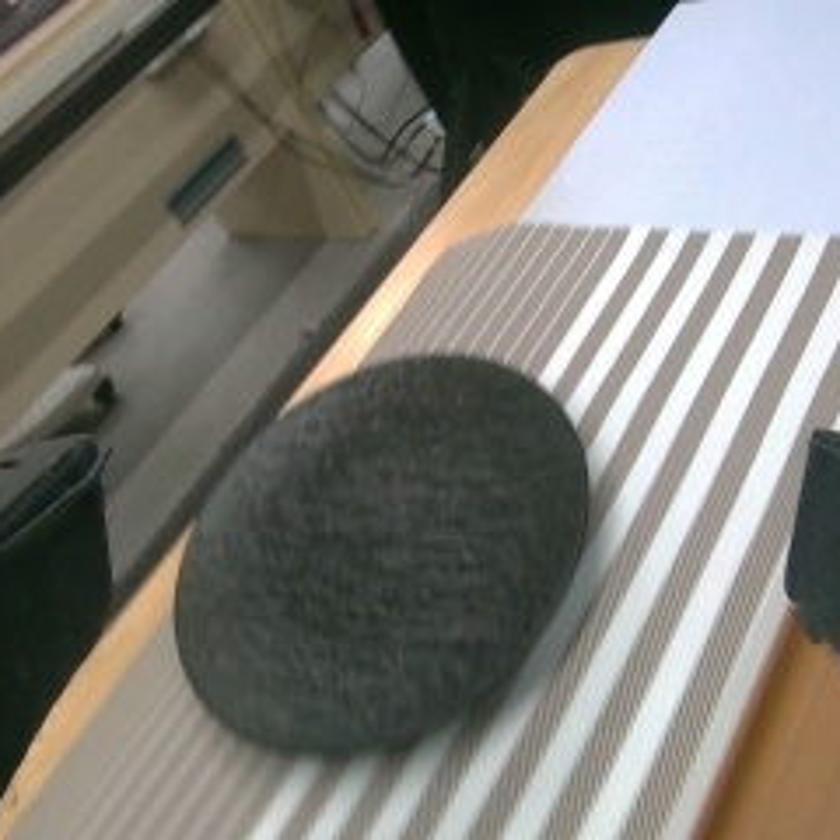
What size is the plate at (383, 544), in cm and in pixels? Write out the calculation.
Physical size ≈ 20.0 cm
Edges: (260, 740), (508, 368)
Size in pixels = √((508 - 260)² + (740 - 368)²) = 447 px
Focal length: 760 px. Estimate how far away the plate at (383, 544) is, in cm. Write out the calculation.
Distance from the camera = focal length · physical size / size in pixels = 760 · 20.0 / 447 = 34.0 cm
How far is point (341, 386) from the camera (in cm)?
41.9
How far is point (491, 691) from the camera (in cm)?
29.1
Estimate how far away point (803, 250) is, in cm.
36.1
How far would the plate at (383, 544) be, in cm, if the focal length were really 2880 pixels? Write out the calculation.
Distance from the camera = focal length · physical size / size in pixels = 2880 · 20.0 / 447 = 128.9 cm
